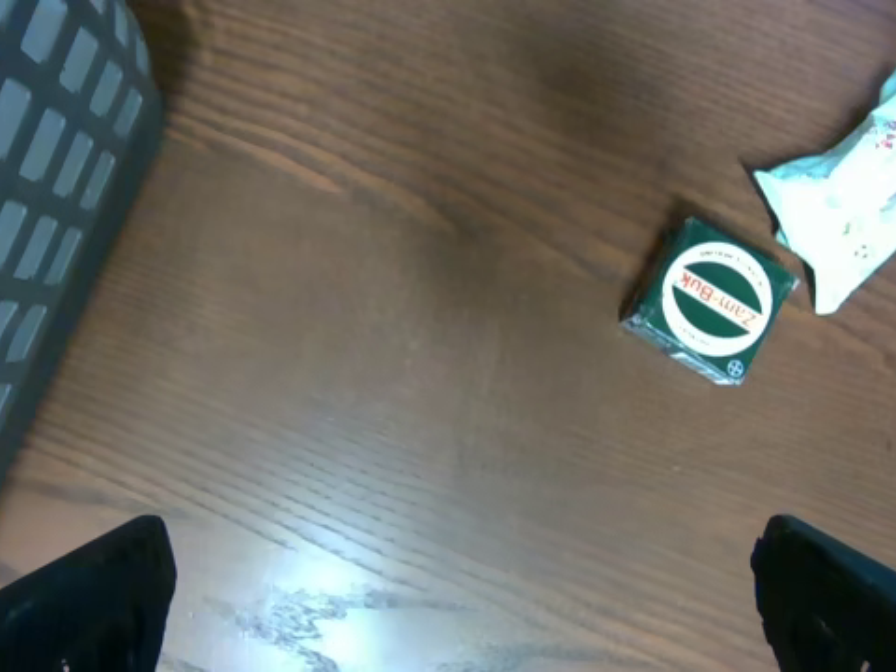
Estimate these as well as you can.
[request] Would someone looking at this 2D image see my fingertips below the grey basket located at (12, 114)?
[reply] Yes.
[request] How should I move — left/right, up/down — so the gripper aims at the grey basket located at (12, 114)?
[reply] Move 14.5cm left and 5.1cm up to align with the grey basket.
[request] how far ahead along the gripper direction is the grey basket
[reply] 13.7cm along the approach axis.
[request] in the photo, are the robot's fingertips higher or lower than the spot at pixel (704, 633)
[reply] In the photo, the robot's fingertips appear higher than the spot at pixel (704, 633).
